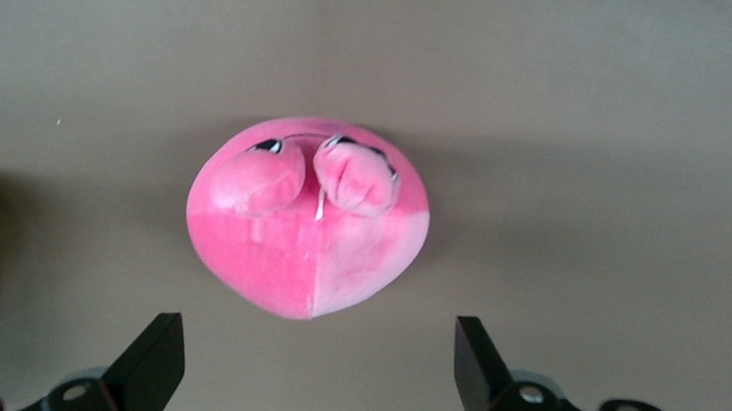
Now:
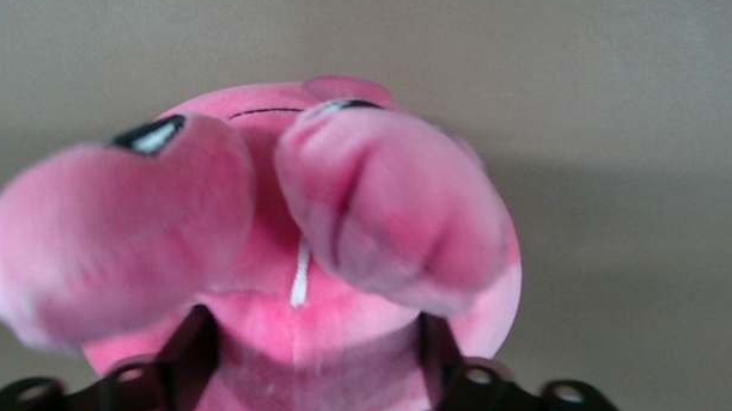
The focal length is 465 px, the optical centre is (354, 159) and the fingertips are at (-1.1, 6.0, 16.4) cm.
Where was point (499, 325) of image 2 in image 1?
[413, 242]
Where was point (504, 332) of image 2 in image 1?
[418, 249]
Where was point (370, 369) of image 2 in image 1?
[349, 251]
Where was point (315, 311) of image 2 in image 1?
[326, 222]
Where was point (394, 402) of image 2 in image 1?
[359, 269]
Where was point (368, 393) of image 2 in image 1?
[348, 262]
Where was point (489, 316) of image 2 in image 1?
[406, 235]
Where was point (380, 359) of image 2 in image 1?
[354, 247]
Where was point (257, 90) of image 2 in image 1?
[294, 122]
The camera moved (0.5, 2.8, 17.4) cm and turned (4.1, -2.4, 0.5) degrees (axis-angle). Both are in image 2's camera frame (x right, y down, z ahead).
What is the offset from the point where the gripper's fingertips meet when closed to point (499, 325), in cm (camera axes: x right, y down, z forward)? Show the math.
Same point in image 1: (413, 242)
Lens distortion: small
Corrected for the turn = (413, 242) rotated by (-4.1, 2.4, -0.5) degrees = (435, 277)
Shift in x = 435 - 499 = -64 px
Pixels from centre = 435 - 354 = 81 px
Depth = (focal length * move right - pixels from centre * move ahead) / shift = (465 * 0.5 - 81 * 17.4) / (-64) = (232.5 - 1409.4) / (-64) = -1176.9 / (-64) = 18.4 cm
Right of the camera = (x - centre x) * depth / focal length = (499 - 354) * 18.4 / 465 = 5.7 cm
Down from the camera = (y - centre y) * depth / focal length = (325 - 159) * 18.4 / 465 = 6.6 cm
From the fingertips = (right, down, depth) - fingertips = (5.7, 6.6, 18.4) - (-1.1, 6.0, 16.4) = (6.8, 0.6, 2.0) cm
Between the fingers? no
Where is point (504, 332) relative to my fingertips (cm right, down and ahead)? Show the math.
Same point in image 1: (418, 249)
Lens distortion: small
Corrected for the turn = (418, 249) rotated by (-4.1, 2.4, -0.5) degrees = (440, 284)
Shift in x = 440 - 504 = -64 px
Pixels from centre = 440 - 354 = 86 px
Depth = (focal length * move right - pixels from centre * move ahead) / shift = (465 * 0.5 - 86 * 17.4) / (-64) = (232.5 - 1496.4) / (-64) = -1263.9 / (-64) = 19.7 cm
Right of the camera = (x - centre x) * depth / focal length = (504 - 354) * 19.7 / 465 = 6.4 cm
Down from the camera = (y - centre y) * depth / focal length = (332 - 159) * 19.7 / 465 = 7.3 cm
From the fingertips = (right, down, depth) - fingertips = (6.4, 7.3, 19.7) - (-1.1, 6.0, 16.4) = (7.5, 1.3, 3.3) cm
Between the fingers? no
